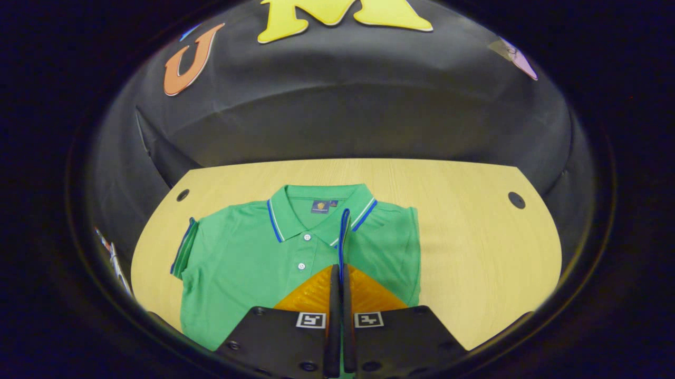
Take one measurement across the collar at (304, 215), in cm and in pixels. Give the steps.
Physical size ~ 15.2 cm
Edges: (270, 216), (368, 214)
Size in the image = sqrt((368 - 270)**2 + (216 - 214)**2) = 98 px
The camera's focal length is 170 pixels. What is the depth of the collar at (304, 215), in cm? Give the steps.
Distance from the camera = focal length * physical size / size in the image = 170 * 15.2 / 98 = 26.4 cm
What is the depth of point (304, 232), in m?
0.228
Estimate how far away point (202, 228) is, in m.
0.240
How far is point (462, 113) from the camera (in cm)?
24.3
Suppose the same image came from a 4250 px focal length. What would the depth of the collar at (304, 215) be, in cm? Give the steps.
Distance from the camera = focal length * physical size / size in the image = 4250 * 15.2 / 98 = 659.2 cm
